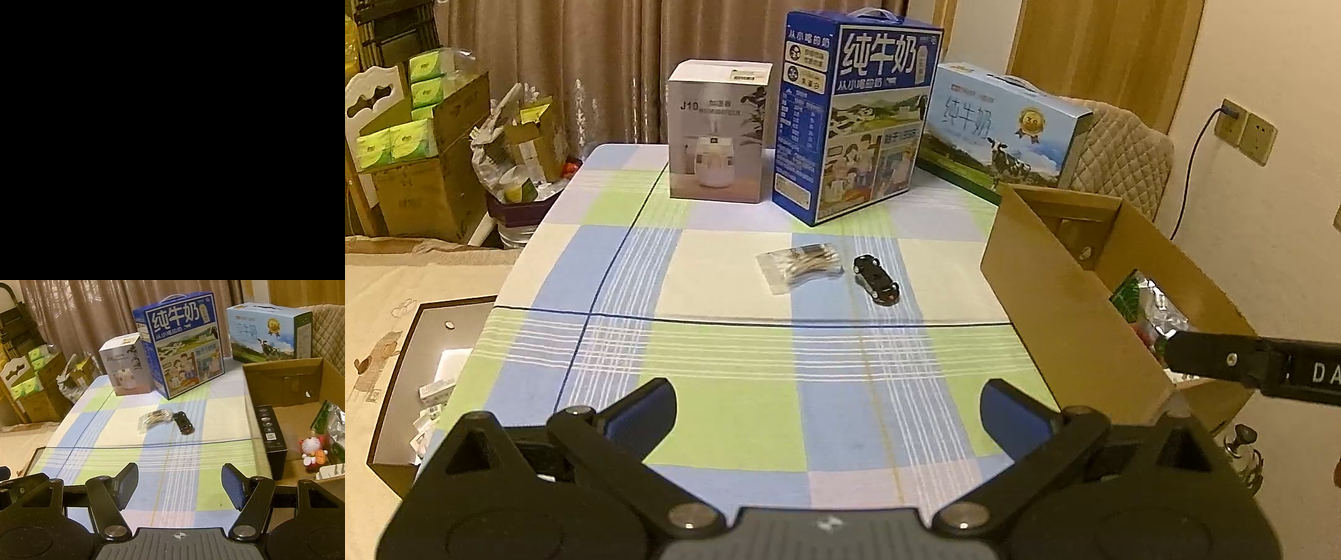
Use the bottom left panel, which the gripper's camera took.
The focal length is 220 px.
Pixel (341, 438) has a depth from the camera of 30.7 centimeters.
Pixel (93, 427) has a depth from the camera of 64.6 centimeters.
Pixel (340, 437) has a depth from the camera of 30.9 centimeters.
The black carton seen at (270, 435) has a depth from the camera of 34.3 centimeters.
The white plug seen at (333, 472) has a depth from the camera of 26.4 centimeters.
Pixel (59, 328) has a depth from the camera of 170.8 centimeters.
